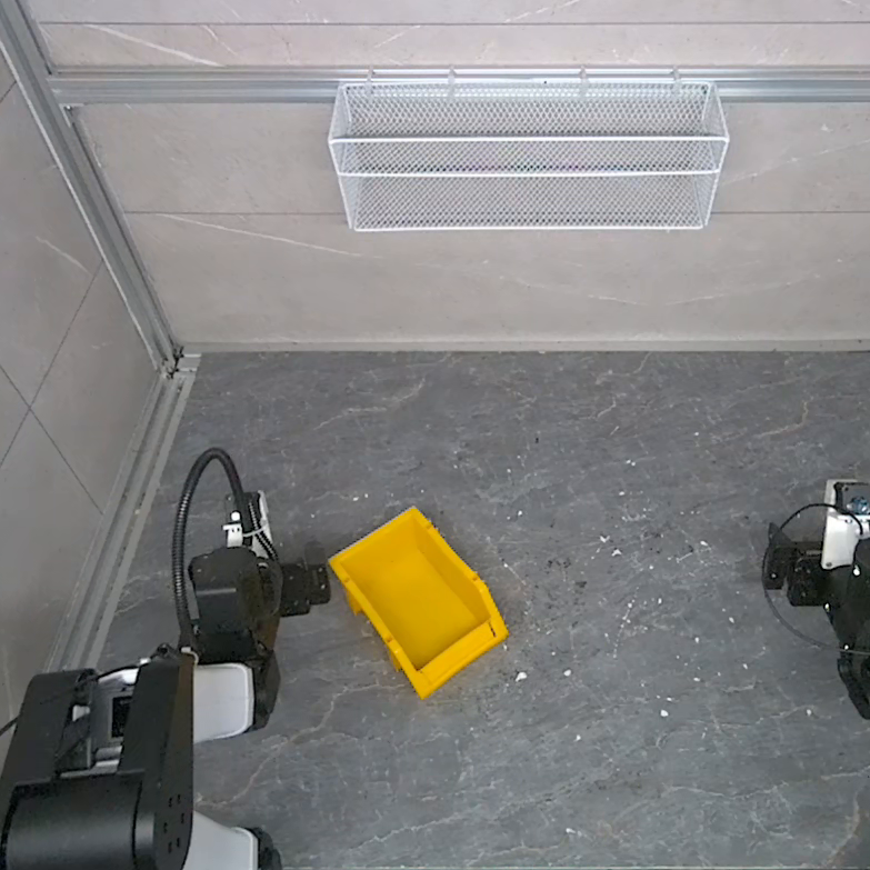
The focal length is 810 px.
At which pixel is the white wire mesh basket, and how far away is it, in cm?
(433, 165), 90.5 cm
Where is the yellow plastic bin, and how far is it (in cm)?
(442, 617), 95.9 cm
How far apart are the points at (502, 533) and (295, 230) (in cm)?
49.7
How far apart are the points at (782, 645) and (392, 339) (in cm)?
71.7
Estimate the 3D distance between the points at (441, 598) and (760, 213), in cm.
65.1
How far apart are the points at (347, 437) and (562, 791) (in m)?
0.54
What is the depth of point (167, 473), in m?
1.09
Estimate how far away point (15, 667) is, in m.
0.90
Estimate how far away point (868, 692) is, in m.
0.70
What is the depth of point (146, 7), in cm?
88.3
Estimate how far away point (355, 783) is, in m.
0.83
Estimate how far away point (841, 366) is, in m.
1.23
